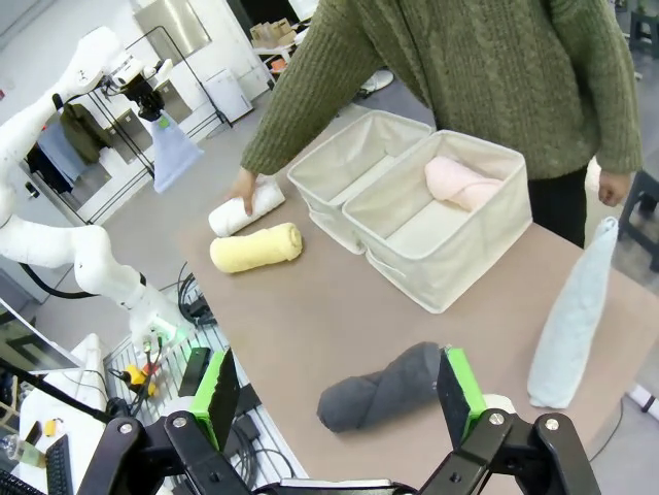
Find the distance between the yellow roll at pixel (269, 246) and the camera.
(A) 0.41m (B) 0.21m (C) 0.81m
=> (C)
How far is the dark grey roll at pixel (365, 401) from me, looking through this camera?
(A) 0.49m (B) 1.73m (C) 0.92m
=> (A)
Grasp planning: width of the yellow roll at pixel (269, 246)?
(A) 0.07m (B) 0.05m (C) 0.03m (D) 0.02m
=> (A)
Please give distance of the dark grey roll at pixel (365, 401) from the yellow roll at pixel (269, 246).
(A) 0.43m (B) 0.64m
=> (A)
